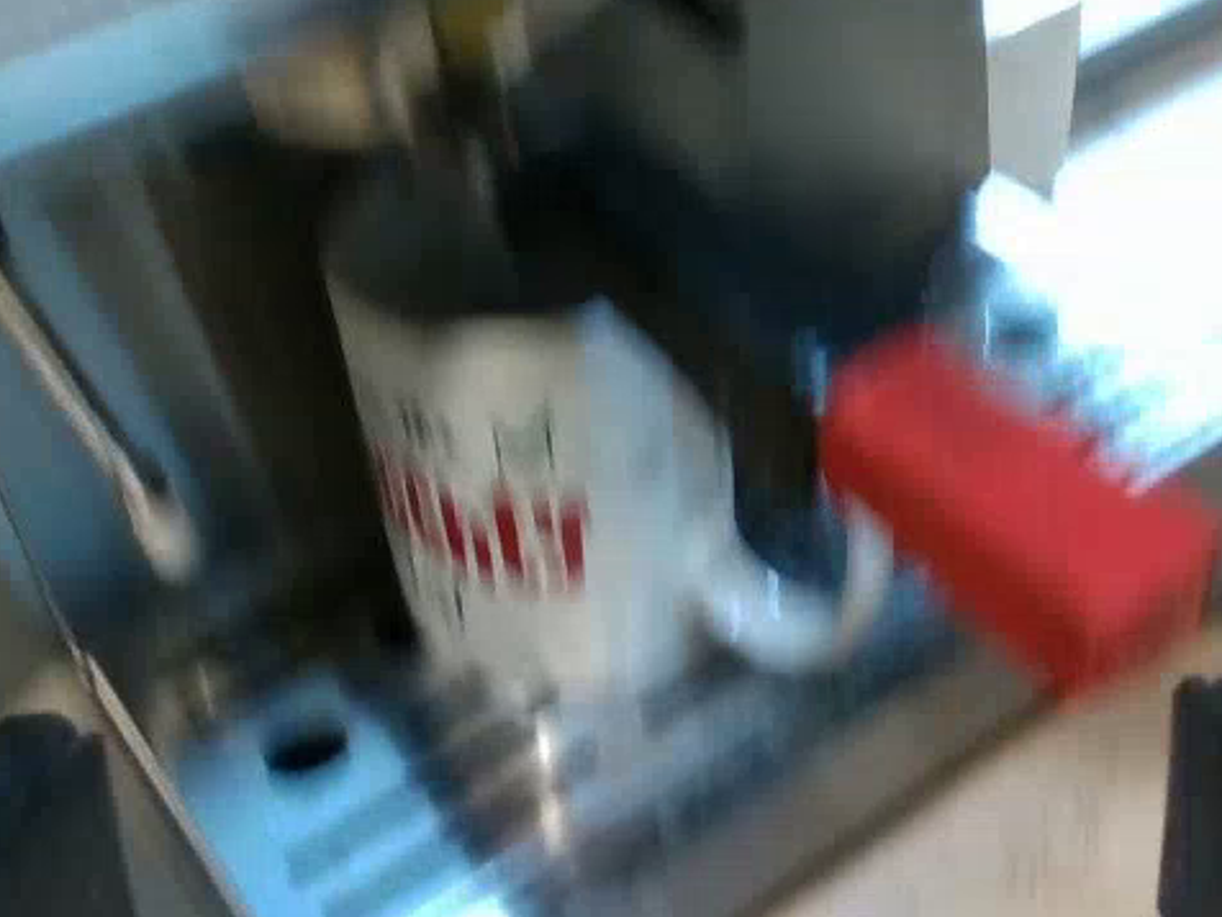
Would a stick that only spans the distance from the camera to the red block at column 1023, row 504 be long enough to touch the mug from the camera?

No

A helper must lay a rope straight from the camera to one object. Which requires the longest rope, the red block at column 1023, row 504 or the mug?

The mug

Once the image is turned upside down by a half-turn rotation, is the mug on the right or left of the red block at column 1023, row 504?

Right

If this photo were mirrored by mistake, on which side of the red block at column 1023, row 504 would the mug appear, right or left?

Right

